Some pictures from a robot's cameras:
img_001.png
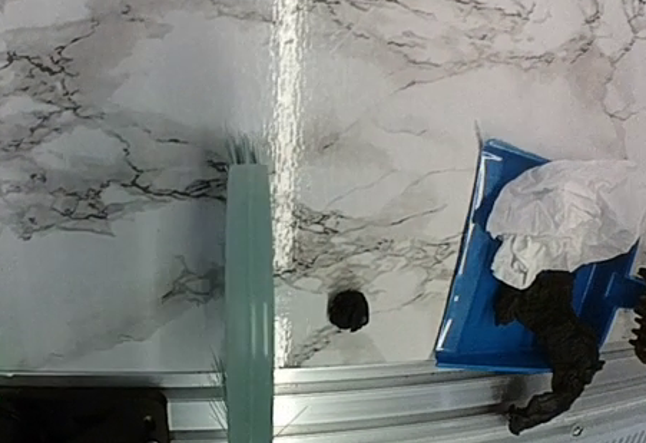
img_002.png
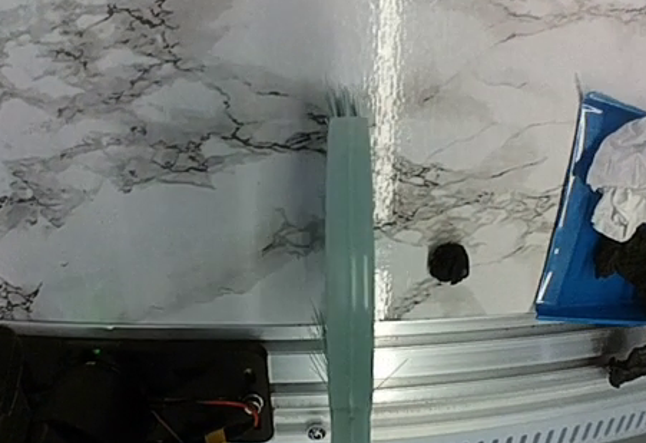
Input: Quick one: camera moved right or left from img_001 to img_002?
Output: Left
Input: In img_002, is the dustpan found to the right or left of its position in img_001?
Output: Right
